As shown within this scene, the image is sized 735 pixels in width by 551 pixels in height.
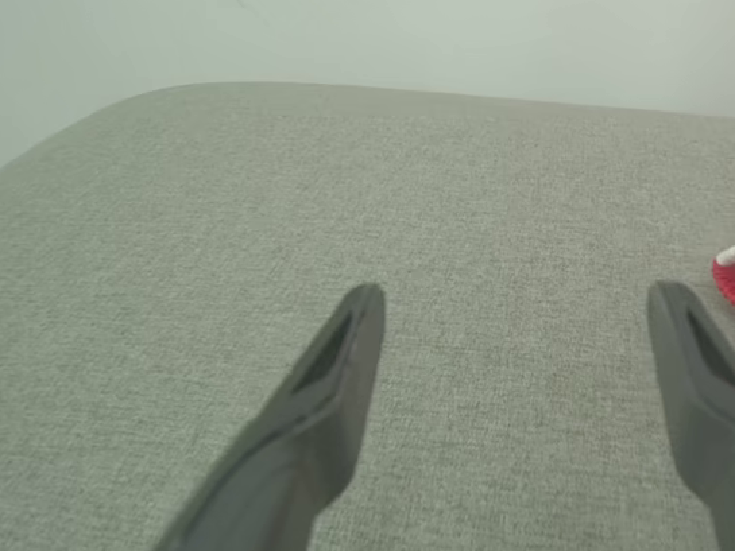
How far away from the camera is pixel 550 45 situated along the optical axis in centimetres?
55.6

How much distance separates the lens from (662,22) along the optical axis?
51.4 cm

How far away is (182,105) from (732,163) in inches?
13.70

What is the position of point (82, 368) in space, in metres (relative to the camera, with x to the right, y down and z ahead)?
(-0.098, 0.033, 0.251)

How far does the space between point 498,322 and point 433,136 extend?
0.548 ft

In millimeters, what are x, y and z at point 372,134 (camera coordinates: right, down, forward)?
(4, -81, 381)

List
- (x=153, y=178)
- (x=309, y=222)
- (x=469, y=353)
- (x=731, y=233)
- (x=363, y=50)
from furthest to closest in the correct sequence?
1. (x=363, y=50)
2. (x=153, y=178)
3. (x=309, y=222)
4. (x=731, y=233)
5. (x=469, y=353)

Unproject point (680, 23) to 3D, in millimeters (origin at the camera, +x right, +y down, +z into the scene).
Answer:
(262, -216, 510)

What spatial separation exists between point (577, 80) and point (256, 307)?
0.425m

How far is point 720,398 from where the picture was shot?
74 millimetres

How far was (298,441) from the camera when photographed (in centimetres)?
8.0

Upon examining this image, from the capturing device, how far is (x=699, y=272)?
0.238 m

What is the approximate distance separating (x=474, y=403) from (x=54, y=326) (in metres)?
0.165

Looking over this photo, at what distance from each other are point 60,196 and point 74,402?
163 mm

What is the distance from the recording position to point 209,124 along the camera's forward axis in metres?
0.423

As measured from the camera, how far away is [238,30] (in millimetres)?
644

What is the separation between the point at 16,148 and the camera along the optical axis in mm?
815

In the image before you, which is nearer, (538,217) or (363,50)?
(538,217)

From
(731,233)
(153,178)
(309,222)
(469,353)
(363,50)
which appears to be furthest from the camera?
(363,50)

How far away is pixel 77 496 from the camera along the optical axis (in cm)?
20.8

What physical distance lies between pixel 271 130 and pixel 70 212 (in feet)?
0.382

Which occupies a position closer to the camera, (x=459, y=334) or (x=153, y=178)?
(x=459, y=334)
